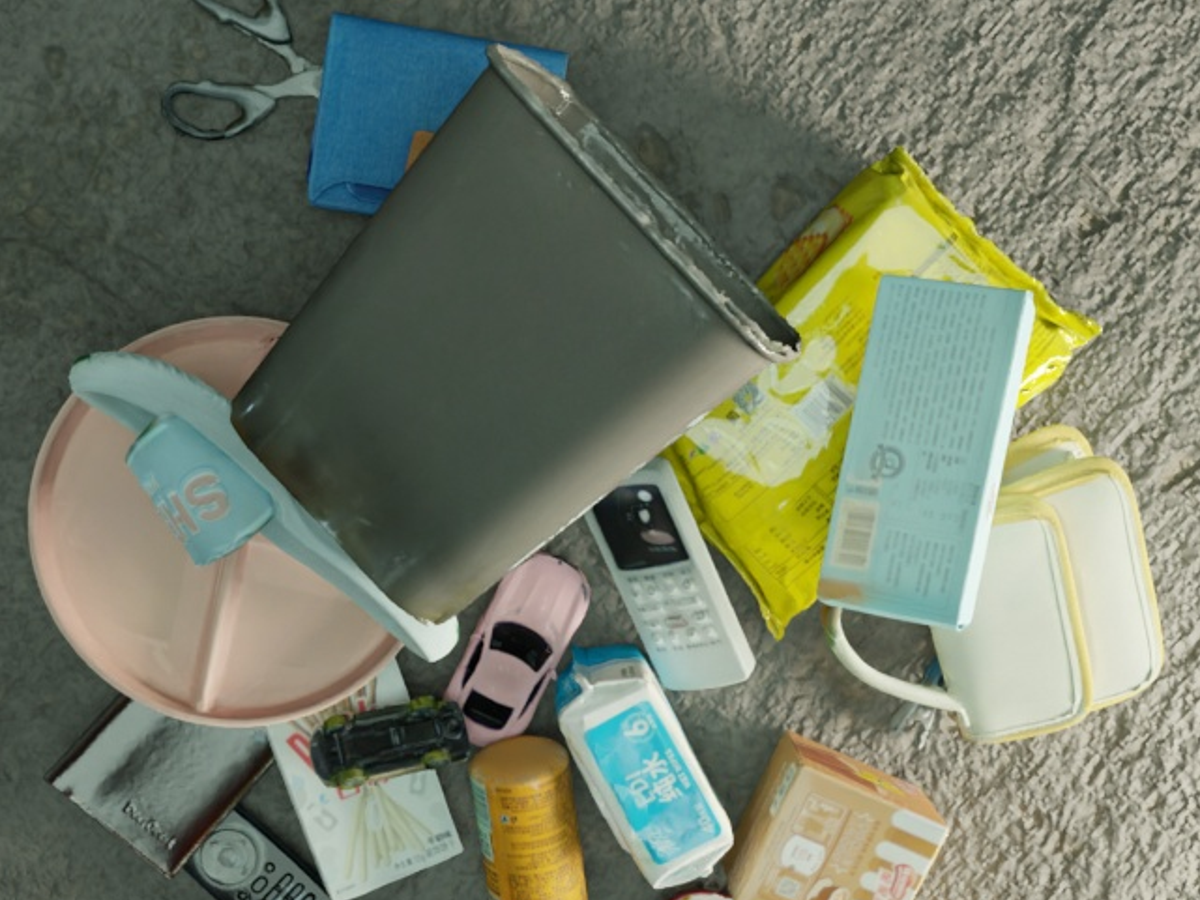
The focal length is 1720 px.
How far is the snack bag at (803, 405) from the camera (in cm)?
95.4
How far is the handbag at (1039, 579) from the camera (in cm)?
95.1
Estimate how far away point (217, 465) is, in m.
0.868
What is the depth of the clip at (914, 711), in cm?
101.5
